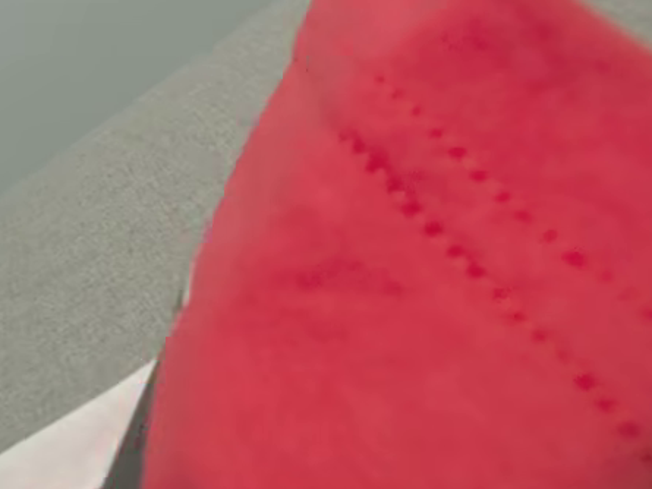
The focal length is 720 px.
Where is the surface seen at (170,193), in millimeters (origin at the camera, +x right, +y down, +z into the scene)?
(-51, -17, 232)

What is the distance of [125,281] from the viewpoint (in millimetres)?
206

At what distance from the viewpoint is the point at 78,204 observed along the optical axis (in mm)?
253

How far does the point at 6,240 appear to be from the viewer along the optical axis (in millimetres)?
256

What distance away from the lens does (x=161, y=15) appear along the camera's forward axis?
58.9cm

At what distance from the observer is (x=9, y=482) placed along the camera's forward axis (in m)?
0.146

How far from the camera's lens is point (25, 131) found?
0.586 metres

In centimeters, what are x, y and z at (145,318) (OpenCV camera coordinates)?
(-4.9, 2.0, 19.1)

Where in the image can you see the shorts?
(476, 297)

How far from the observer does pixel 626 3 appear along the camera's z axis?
0.218 m

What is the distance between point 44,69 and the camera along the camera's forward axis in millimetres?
567
